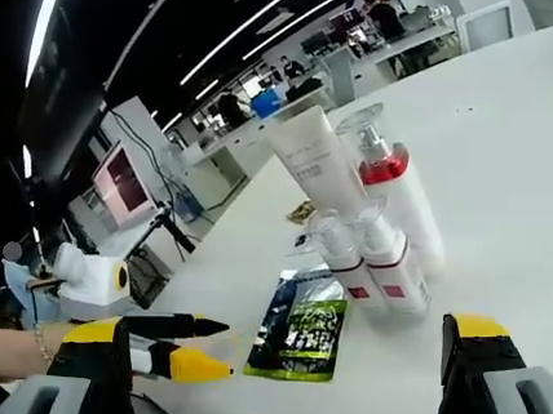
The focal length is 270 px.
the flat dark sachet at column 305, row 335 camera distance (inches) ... 10
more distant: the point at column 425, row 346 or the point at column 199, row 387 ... point at column 199, row 387
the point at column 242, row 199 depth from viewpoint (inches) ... 33
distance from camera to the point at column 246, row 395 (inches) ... 9
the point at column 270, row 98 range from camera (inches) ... 112
